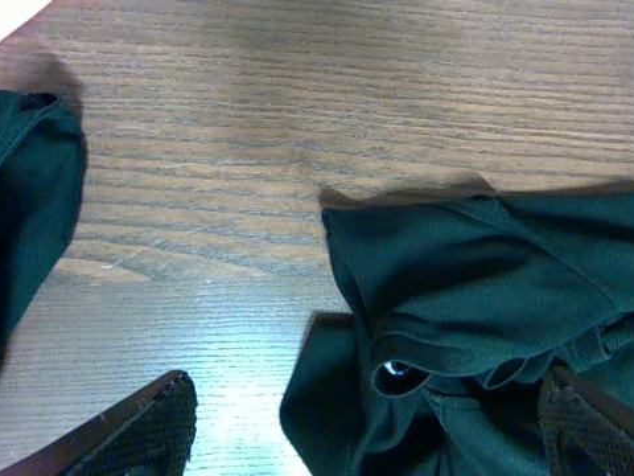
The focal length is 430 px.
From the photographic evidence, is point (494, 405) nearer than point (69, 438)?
No

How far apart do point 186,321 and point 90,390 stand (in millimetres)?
70

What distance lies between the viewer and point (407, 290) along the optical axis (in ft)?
0.821

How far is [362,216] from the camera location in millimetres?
270

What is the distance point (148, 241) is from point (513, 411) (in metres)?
0.240

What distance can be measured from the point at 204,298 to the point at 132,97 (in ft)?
0.418

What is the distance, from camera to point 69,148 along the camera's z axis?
25.2cm

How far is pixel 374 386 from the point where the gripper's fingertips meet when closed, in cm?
13.8

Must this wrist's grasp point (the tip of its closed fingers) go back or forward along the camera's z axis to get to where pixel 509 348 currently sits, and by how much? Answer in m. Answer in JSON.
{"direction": "forward", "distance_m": 0.133}

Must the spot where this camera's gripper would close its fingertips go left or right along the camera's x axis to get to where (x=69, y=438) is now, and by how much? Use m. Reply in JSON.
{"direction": "left", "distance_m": 0.046}

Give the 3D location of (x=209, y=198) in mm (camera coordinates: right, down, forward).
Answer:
(-65, -24, 271)

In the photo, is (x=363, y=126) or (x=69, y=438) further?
(x=363, y=126)

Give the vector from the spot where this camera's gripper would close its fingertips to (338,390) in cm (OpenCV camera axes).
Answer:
(0.6, 6.1, 17.2)

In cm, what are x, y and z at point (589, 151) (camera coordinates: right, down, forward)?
(19.3, -6.1, 28.5)

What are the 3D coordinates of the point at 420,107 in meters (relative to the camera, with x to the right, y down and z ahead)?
(0.069, -0.086, 0.277)

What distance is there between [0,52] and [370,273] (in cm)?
24.6

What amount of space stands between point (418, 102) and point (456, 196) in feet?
0.219

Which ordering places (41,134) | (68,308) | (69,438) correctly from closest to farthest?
(69,438) → (41,134) → (68,308)

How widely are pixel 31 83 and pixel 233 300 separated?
0.559ft

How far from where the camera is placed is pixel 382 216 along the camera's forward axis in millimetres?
268

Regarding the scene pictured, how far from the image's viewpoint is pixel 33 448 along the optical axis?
0.891ft

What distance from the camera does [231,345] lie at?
0.276 m

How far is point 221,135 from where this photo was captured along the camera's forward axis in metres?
0.270

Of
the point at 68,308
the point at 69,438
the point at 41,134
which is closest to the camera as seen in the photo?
the point at 69,438

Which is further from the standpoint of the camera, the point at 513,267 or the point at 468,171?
the point at 468,171

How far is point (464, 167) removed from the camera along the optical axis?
0.280 metres

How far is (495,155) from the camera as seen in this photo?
281mm
